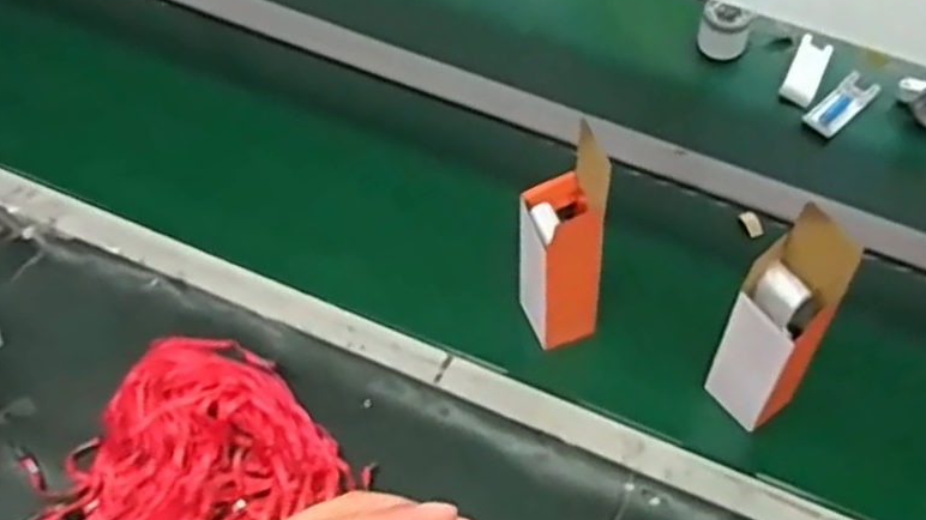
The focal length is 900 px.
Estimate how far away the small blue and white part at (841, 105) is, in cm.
105.6
